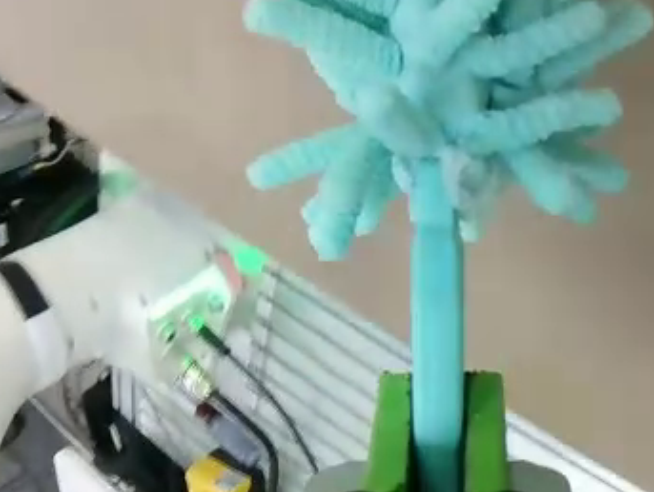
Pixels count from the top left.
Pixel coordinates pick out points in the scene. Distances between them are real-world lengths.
The straight-line distance between the spot at (159, 149) and the spot at (517, 77) is 34.5cm.
The spot at (191, 39) has a depth from the camera of 37.0cm.
From the viewpoint of this photo, the spot at (252, 306) is 63.2cm away.
Straight-line distance, the spot at (252, 306) to the spot at (18, 437): 368.5cm.
